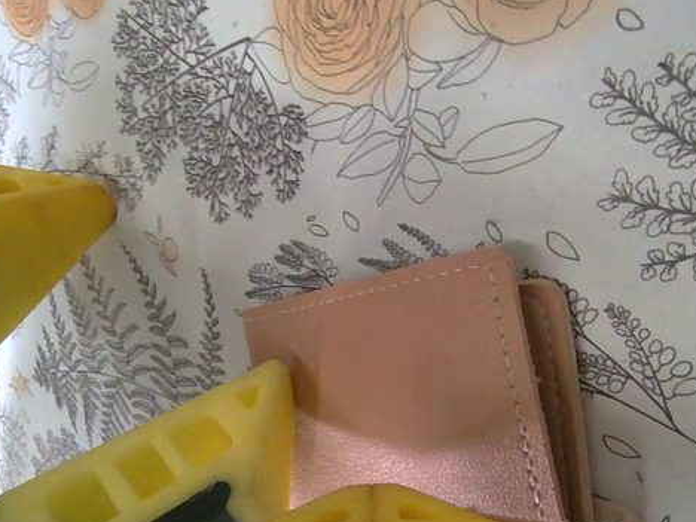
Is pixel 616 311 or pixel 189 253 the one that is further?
pixel 189 253

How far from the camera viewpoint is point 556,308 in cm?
10.1

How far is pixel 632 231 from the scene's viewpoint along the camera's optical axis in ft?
0.306

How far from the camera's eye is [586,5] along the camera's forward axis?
93 millimetres

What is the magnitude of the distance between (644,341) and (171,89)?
136 millimetres

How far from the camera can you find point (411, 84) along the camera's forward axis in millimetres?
116

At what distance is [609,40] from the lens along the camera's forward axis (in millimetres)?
92

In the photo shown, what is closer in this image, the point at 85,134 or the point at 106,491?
the point at 106,491

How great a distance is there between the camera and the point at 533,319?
0.339ft

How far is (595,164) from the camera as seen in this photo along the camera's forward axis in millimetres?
96

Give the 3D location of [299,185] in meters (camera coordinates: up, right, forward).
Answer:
(0.018, -0.011, 0.140)

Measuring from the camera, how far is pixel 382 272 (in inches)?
5.02

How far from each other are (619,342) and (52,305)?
218 millimetres

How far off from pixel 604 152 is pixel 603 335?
1.22 inches

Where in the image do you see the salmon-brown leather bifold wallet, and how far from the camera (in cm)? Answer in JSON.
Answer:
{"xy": [406, 382], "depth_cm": 11.3}

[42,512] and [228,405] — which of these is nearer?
[42,512]

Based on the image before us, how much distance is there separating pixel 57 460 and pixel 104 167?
0.148 metres

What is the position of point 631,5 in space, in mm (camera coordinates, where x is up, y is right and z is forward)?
(39, 44, 89)
